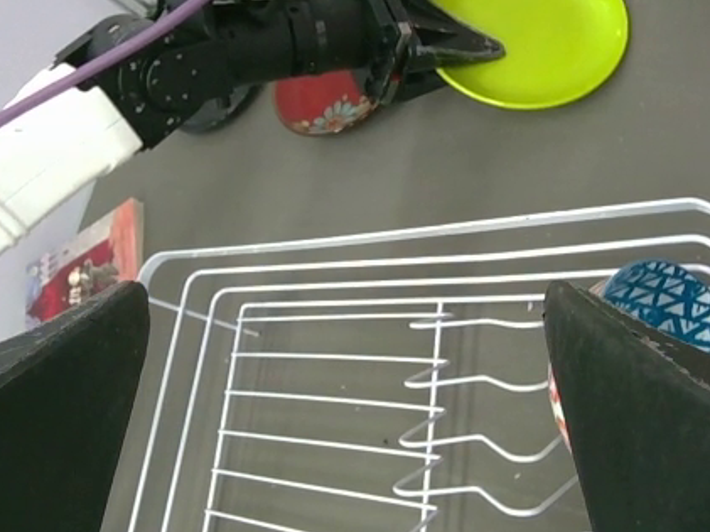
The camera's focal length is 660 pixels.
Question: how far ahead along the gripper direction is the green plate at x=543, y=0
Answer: ~37.4 cm

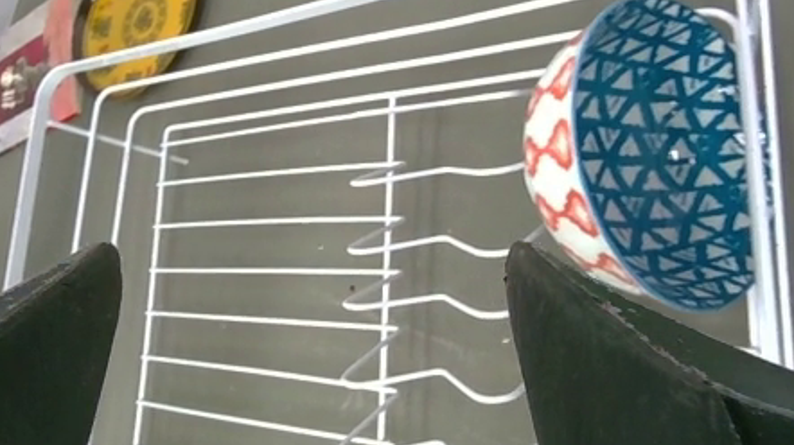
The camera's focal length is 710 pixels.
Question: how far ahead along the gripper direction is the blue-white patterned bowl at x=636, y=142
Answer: ~12.0 cm

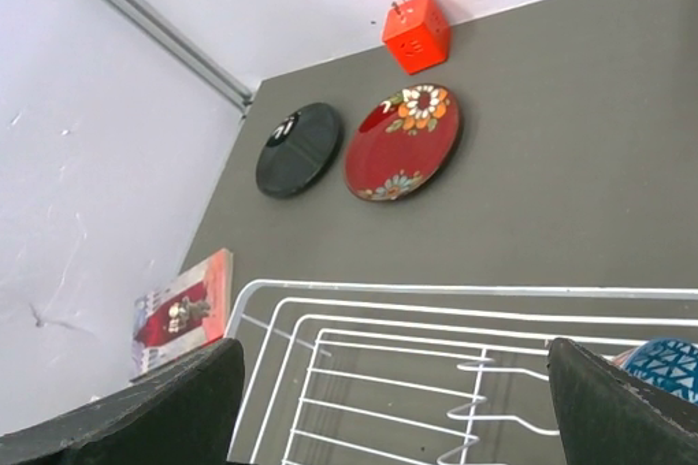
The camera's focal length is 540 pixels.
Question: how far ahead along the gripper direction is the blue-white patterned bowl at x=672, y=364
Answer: ~8.1 cm

